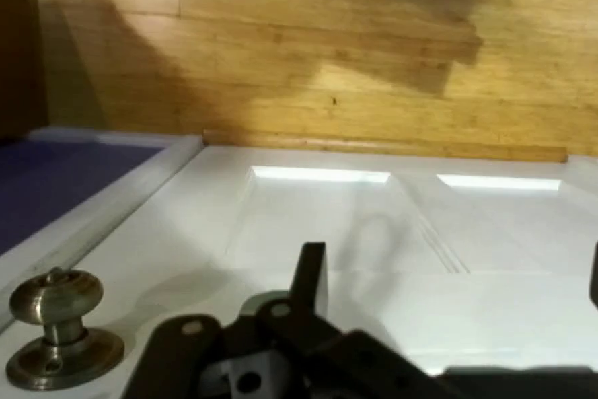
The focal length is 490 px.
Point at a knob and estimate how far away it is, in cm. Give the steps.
Position in the image: (65, 332)
Opposite edges: (34, 276), (75, 385)
Size in pixels = √((75 − 34)² + (385 − 276)²) = 116 px
Real size ≈ 7.5 cm
Distance = focal length × real size / size in pixels = 490 × 7.5 / 116 = 31.7 cm
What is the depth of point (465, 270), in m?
0.547
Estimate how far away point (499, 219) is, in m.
0.776
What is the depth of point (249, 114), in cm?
119.2
